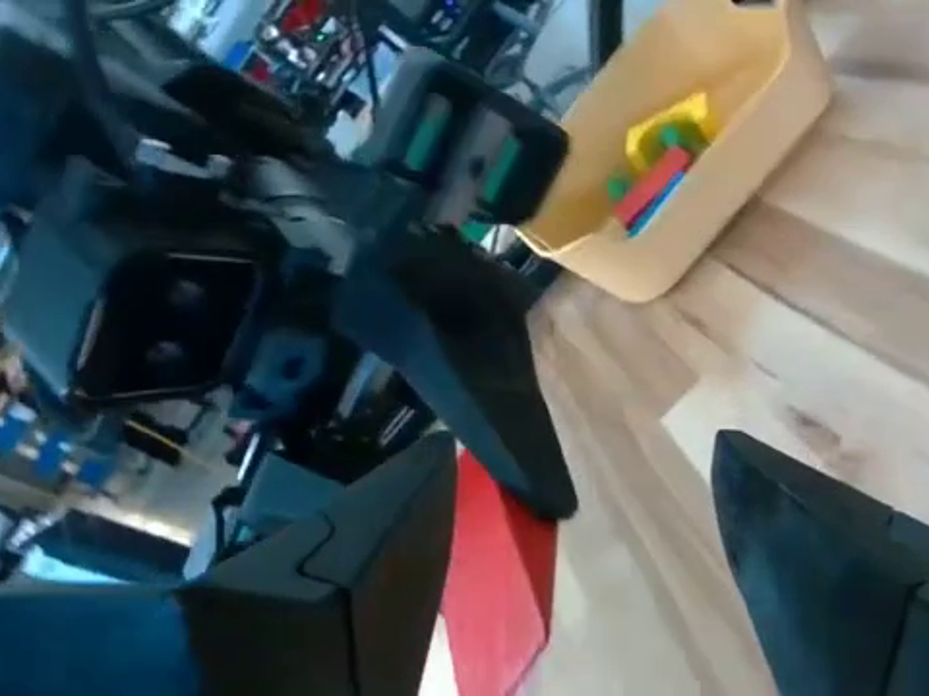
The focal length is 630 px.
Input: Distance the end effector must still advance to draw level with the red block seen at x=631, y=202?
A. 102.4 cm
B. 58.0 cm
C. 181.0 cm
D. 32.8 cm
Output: D. 32.8 cm
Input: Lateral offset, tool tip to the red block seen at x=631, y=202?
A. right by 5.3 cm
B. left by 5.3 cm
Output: A. right by 5.3 cm
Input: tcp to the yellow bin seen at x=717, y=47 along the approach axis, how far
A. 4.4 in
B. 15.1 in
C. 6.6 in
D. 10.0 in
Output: B. 15.1 in
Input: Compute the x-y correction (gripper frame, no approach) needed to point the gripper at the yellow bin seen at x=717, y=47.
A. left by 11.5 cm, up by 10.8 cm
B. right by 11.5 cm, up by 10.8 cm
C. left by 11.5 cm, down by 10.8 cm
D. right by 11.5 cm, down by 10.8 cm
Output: B. right by 11.5 cm, up by 10.8 cm
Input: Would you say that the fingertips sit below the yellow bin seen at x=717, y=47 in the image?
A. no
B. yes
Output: B. yes
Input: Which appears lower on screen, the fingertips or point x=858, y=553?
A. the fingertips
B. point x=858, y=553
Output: B. point x=858, y=553
